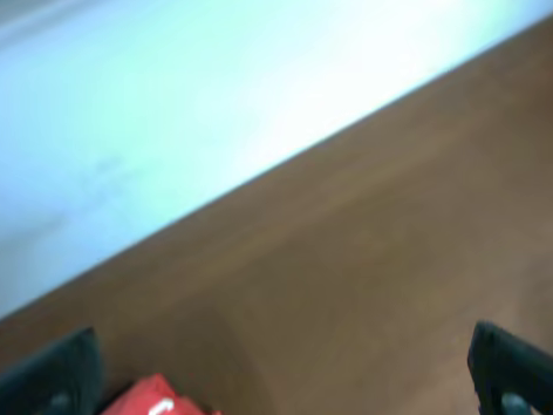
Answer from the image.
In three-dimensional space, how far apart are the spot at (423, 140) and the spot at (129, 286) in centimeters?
54.9
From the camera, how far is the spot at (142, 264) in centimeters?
64.2
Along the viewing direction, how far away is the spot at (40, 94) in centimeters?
45.2
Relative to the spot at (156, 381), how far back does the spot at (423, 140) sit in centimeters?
22.7
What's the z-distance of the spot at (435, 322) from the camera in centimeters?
48.0
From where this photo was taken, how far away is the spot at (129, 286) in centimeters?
62.5
